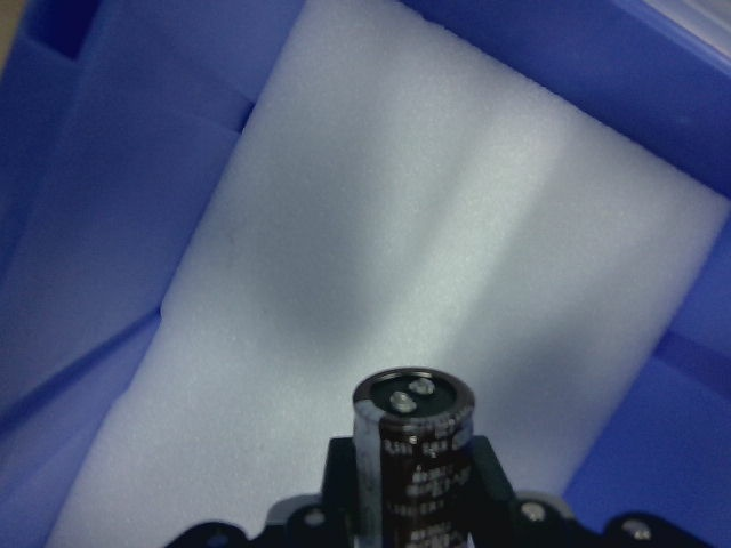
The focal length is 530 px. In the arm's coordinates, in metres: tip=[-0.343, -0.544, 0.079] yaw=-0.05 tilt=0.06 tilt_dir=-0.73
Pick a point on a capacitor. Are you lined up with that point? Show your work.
Capacitor: at (412, 428)
Where the gripper would land: (408, 468)
Offset right in the image ≈ -0.003 m
Offset up in the image ≈ 0.029 m
Image right, in the arm's axes = (cos(yaw), sin(yaw)) = (cos(-0.05), sin(-0.05)) = (0.999, -0.050)
Image up, in the arm's axes = (-sin(yaw), cos(yaw)) = (0.050, 0.999)
Move = offset right * image right + offset up * image up = -0.003 * (0.999, -0.050) + 0.029 * (0.050, 0.999) = (-0.002, 0.029) m
New position = tip + move = (-0.343, -0.544) + (-0.002, 0.029) = (-0.345, -0.515) m
Distance to move = sqrt((-0.002)^2 + 0.029^2) = 0.029 m
Lined up (within 0.02 m)? 0.029 >= 0.02, so no
